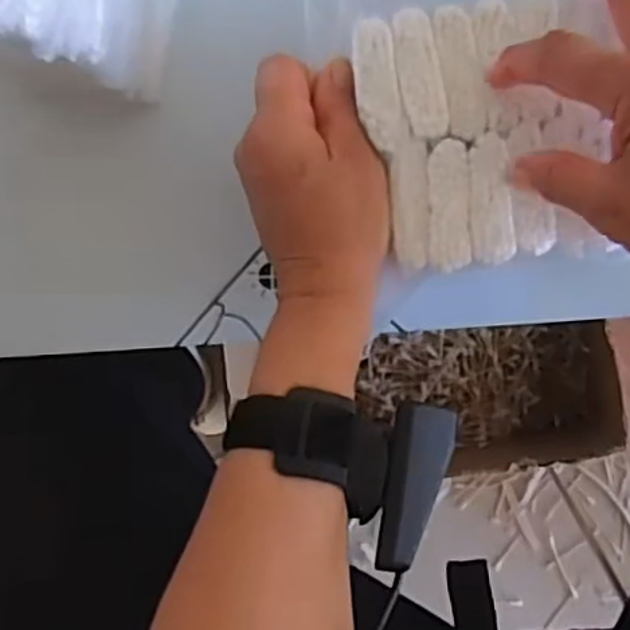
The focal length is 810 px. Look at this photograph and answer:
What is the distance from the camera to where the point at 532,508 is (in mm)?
859

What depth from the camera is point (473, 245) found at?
13.45 inches

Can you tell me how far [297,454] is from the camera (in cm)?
31.5

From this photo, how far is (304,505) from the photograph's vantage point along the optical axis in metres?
0.310

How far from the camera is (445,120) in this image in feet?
1.115

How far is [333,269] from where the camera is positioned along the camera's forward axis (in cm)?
34.3

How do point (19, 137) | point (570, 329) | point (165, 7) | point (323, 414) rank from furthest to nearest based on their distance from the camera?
point (570, 329) → point (19, 137) → point (165, 7) → point (323, 414)

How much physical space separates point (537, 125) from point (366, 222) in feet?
0.281

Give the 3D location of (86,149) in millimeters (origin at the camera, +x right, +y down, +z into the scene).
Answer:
(-124, -92, 474)

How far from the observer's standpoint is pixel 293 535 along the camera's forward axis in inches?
12.01

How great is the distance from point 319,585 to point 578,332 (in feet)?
1.913

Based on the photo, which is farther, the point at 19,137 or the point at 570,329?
the point at 570,329

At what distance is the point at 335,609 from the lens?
0.993 ft

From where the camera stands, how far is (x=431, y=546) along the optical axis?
2.838 ft

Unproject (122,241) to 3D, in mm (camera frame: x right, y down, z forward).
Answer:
(-110, -44, 502)

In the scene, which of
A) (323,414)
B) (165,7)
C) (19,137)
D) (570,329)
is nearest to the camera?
(323,414)

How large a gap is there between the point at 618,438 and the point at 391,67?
1.501ft

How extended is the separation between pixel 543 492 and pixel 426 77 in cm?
62.5

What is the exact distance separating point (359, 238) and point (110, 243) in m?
0.208

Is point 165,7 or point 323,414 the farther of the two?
point 165,7

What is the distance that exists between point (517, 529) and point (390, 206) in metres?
0.613

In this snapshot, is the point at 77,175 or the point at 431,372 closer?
the point at 77,175

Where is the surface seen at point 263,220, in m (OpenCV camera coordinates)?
(-0.021, -0.041, 0.363)
